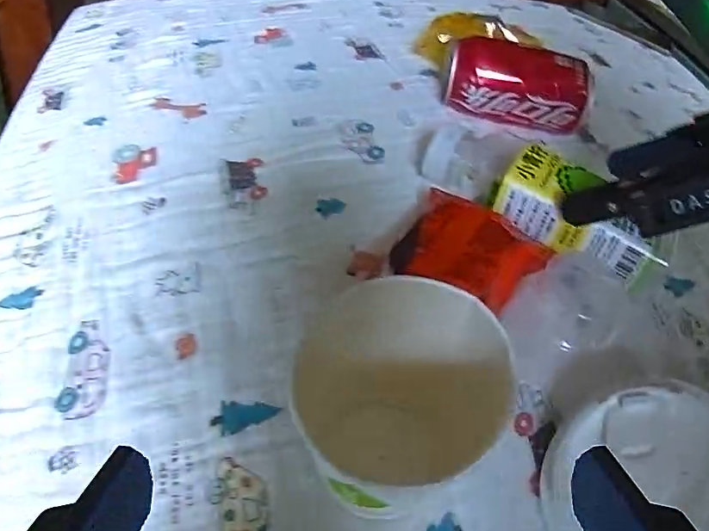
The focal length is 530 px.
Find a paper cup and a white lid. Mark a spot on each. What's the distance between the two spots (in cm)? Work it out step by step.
Paper cup: at (401, 385), depth ~ 16.8 cm
White lid: at (651, 471), depth ~ 18.1 cm
Difference in the image plane ~ 10.9 cm
Depth difference = 18.1 - 16.8 = 1.3 cm
Total distance = sqrt(difference in the image plane**2 + depth difference**2) = sqrt(10.9**2 + 1.3**2) = 11.0 cm
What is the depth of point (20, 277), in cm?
26.1
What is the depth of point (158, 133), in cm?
34.8
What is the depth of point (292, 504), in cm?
20.8
